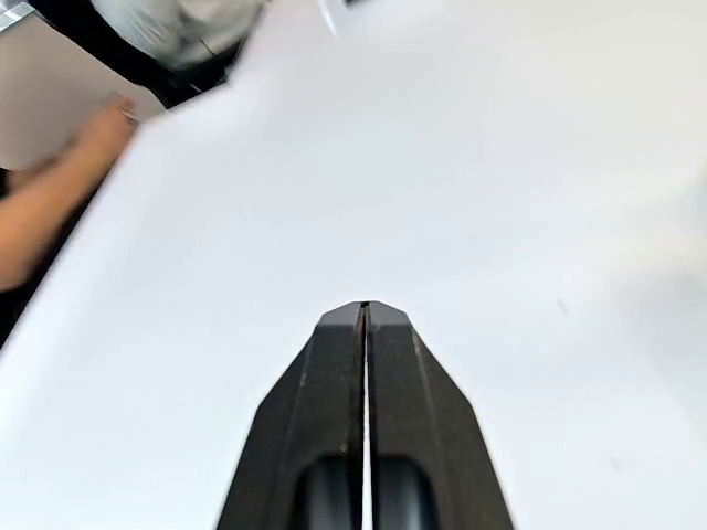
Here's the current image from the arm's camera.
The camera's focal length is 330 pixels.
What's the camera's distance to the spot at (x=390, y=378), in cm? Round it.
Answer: 6 cm.
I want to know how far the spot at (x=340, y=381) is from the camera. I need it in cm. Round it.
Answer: 6 cm.
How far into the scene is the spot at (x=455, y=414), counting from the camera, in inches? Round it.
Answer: 2 in.
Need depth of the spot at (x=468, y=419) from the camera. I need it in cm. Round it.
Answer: 6 cm.
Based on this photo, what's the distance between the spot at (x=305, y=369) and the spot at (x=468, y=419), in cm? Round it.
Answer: 3 cm.
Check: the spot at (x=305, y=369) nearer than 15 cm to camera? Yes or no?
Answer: Yes.
